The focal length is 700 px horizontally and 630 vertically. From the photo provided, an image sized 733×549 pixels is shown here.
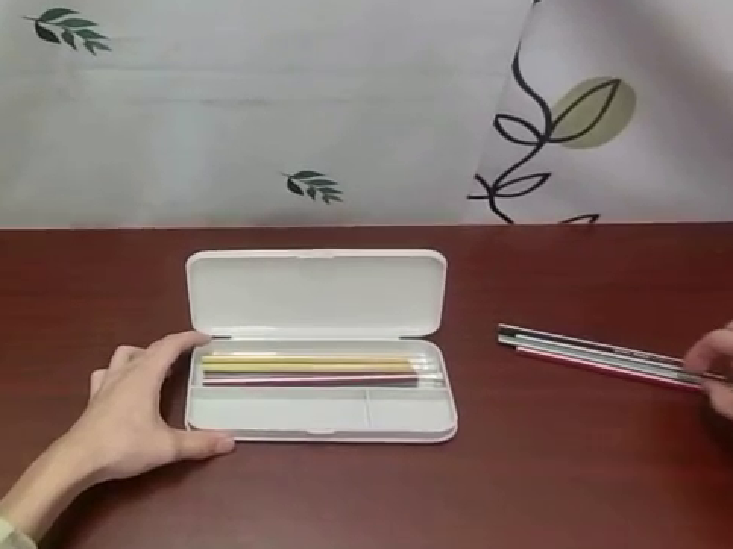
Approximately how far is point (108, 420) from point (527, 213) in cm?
45.9

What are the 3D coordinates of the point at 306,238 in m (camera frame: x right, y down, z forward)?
(-0.064, -0.042, 0.753)

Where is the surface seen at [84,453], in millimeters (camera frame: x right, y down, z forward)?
(-182, 129, 452)

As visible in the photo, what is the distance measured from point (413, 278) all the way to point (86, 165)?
0.319 metres

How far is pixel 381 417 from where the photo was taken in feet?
1.850

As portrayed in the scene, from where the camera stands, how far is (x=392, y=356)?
1.954 ft

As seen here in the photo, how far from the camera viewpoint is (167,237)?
2.418 feet

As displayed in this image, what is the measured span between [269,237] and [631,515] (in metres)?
0.409

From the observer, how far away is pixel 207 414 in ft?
1.813

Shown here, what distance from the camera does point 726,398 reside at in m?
0.549

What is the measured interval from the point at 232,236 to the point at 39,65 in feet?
0.980

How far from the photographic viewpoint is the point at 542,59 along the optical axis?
0.589 meters

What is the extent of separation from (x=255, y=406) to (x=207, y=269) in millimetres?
123

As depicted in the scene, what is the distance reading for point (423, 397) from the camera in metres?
0.579

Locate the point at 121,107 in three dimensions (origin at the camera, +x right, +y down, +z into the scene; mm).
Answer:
(-207, -156, 560)

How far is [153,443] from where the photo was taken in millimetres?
485

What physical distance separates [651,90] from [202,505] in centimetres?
51.3

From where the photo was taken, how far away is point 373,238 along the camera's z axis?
756 millimetres
